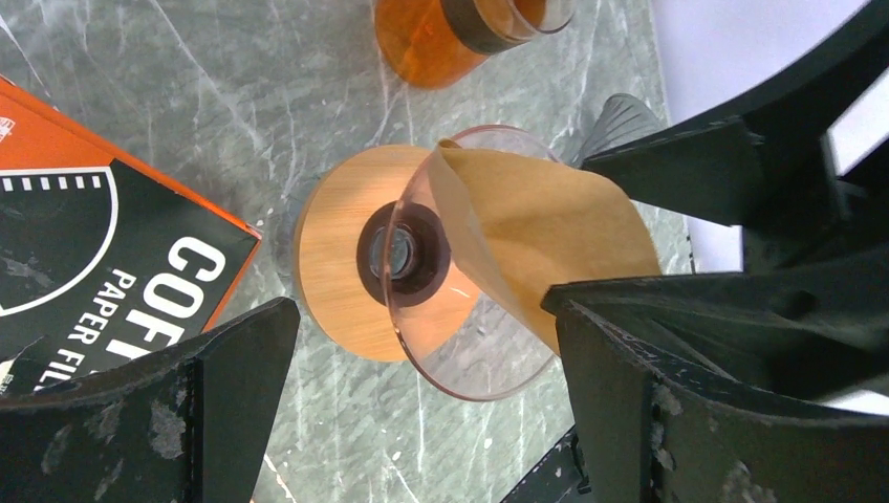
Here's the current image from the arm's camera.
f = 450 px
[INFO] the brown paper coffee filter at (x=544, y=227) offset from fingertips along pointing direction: 1.2 inches
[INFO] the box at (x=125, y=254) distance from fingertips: 6.4 inches
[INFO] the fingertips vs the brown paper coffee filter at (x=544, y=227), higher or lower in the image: lower
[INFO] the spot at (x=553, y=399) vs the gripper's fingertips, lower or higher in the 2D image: lower
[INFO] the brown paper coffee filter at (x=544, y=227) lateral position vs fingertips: 1.7 inches right
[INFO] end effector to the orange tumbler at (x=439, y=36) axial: 8.8 inches
